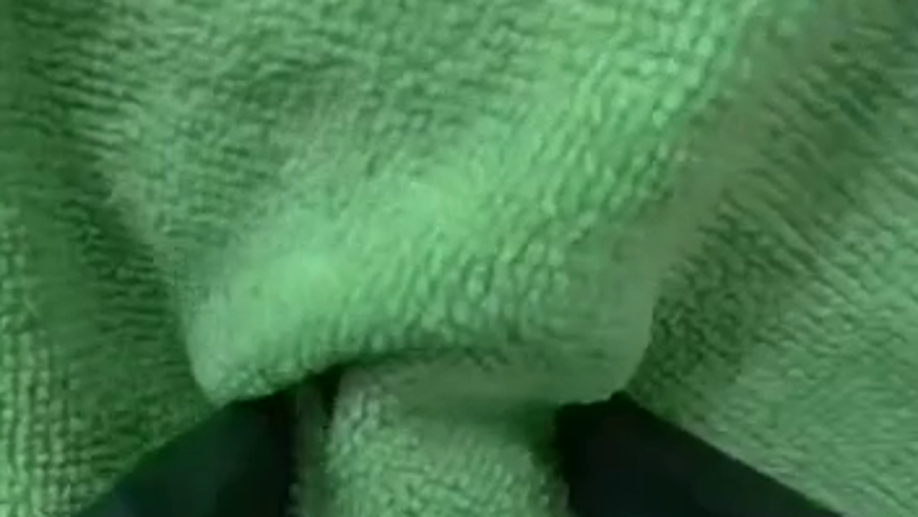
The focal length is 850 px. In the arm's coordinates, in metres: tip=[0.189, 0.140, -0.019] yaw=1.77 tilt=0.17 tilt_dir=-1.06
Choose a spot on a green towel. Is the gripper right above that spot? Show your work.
Green towel: pixel (425, 393)
Going straight down, the gripper lands at: (445, 430)
Offset right in the image ≈ -0.002 m
Offset up in the image ≈ 0.009 m
Image right, in the arm's axes = (cos(yaw), sin(yaw)) = (cos(1.77), sin(1.77)) = (-0.198, 0.980)
Image up, in the arm's axes = (-sin(yaw), cos(yaw)) = (-0.980, -0.198)
Move = offset right × image right + offset up × image up = -0.002 × (-0.198, 0.980) + 0.009 × (-0.980, -0.198) = (-0.008, -0.004) m
Goal = tip + move = (0.189, 0.140) + (-0.008, -0.004) = (0.181, 0.136) m
Distance to move = √((-0.008)² + (-0.004)²) = 0.009 m
Lined up (within 0.02 m)? 0.009 < 0.02, so yes
